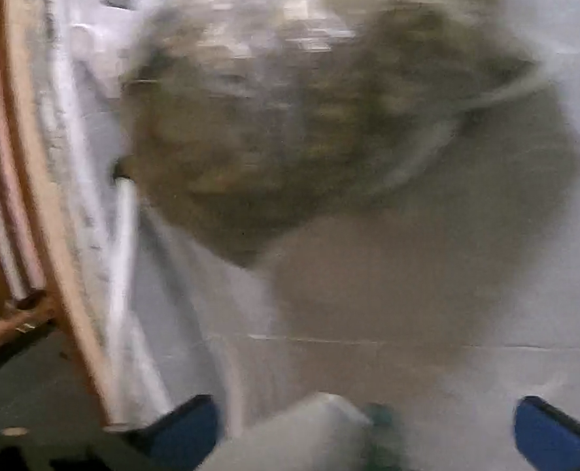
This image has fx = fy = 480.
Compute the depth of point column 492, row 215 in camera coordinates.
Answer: 31 centimetres
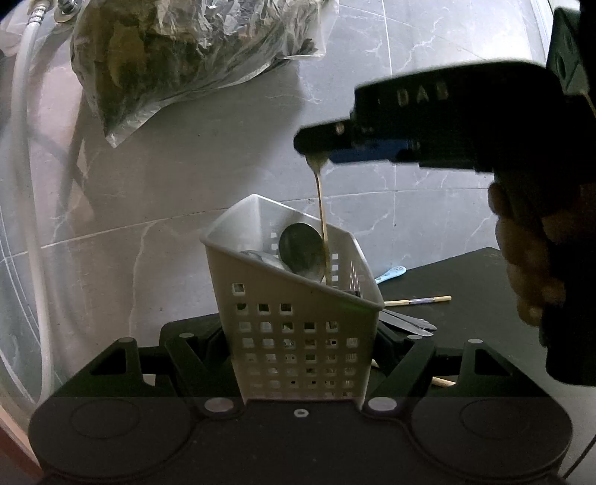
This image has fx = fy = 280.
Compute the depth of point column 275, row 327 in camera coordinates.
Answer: 11 centimetres
